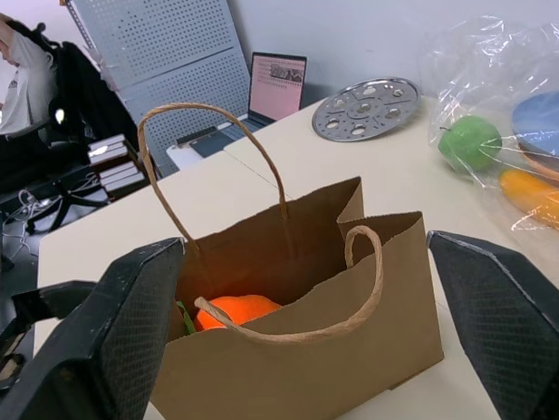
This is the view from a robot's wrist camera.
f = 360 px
Operator: Need depth of pixel (242, 65) from the camera. (in centimeters) Answer in a sentence.
Robot: I'd estimate 129.3 cm.
Operator: depth of pixel (476, 283)
(in centimeters) Answer in a sentence.
Robot: The depth is 8.0 cm.
Operator: Between pixel (108, 32) and pixel (315, 401), which is at greater depth? Answer in a sentence.
Robot: Pixel (108, 32) is further away.
Operator: How far would I have to move to get from pixel (108, 32) to pixel (51, 238) in a straight line? (in centimeters) Tell me briefly.
Robot: About 76.8 cm.
Operator: From pixel (315, 401), how far is pixel (519, 366)? (in centimeters) Answer in a sentence.
Robot: I get 22.5 cm.
Operator: how far away is pixel (51, 238) from the camera in this shot
(in centimeters) Tell me briefly.
Robot: 62.3 cm or so.
Operator: In this picture, how far from the camera is pixel (519, 366)? (in centimeters) Tell me briefly.
Robot: About 6.7 cm from the camera.
Operator: distance camera pixel (105, 298)
(in centimeters) Tell me briefly.
Robot: Around 6.6 cm.
